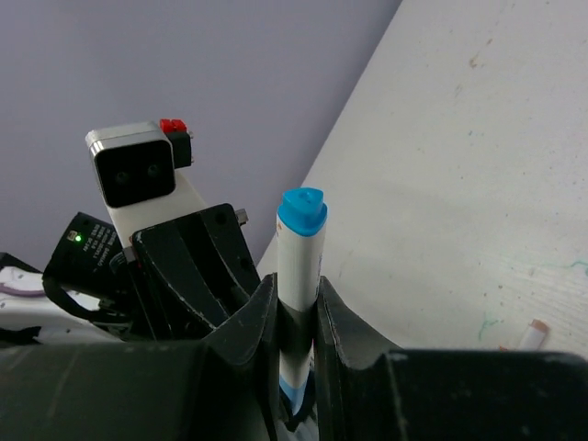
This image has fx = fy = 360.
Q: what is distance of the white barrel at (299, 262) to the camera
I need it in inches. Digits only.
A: 4.0
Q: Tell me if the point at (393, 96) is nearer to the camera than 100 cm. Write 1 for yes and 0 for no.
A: 1
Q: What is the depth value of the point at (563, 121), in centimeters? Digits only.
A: 34.7
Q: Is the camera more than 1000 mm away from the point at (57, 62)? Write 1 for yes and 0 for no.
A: 0
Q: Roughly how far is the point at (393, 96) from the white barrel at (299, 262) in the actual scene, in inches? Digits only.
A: 23.2
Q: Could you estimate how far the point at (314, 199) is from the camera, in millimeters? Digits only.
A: 91
